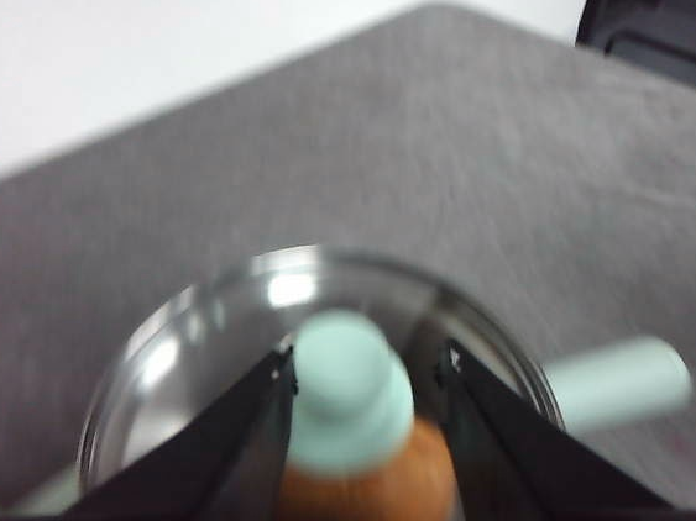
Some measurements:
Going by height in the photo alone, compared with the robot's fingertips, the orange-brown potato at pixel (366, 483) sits lower.
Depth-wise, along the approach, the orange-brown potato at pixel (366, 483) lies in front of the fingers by 3.1 cm.
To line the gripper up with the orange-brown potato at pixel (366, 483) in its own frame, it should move 0.1 cm to the left and 6.5 cm down.
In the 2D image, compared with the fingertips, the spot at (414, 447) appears lower.
